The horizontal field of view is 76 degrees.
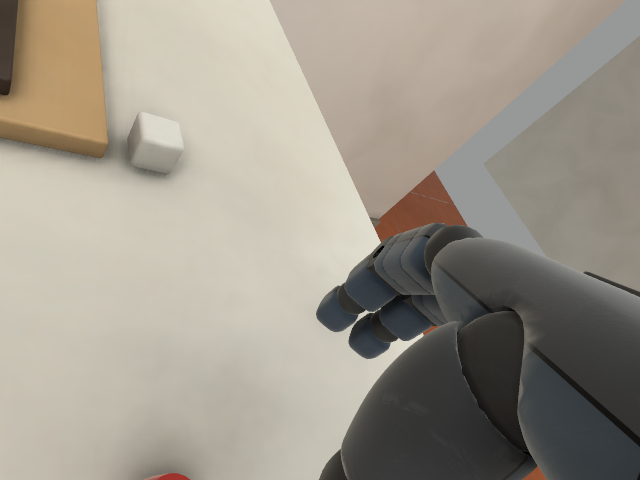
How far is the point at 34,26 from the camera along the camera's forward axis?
0.229m

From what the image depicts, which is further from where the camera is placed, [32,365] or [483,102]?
[483,102]

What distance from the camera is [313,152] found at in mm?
366

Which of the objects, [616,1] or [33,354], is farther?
[616,1]

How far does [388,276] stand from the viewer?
144 millimetres

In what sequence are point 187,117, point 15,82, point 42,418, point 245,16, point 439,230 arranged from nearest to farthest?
point 439,230 → point 42,418 → point 15,82 → point 187,117 → point 245,16

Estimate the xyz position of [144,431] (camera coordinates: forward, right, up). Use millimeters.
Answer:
(158, -68, -74)

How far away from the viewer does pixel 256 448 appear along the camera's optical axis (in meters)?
0.181

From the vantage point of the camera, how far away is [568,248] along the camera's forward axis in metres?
3.157

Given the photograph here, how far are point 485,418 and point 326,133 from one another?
0.366 m

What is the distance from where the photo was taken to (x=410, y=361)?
74 mm

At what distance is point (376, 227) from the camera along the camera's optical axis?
191.0 centimetres

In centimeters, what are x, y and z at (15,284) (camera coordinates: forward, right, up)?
(16.1, -12.0, -1.8)

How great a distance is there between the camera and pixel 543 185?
3340mm

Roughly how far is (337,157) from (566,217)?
3394 millimetres

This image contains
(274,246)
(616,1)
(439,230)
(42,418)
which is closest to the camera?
(439,230)

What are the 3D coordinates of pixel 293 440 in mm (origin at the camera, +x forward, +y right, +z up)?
(193, -13, -95)

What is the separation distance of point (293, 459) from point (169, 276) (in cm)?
10.6

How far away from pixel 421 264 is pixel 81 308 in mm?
141

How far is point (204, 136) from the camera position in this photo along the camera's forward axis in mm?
285

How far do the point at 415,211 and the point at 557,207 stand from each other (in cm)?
167.6

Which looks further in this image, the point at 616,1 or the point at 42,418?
the point at 616,1

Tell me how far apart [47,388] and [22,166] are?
0.350 ft
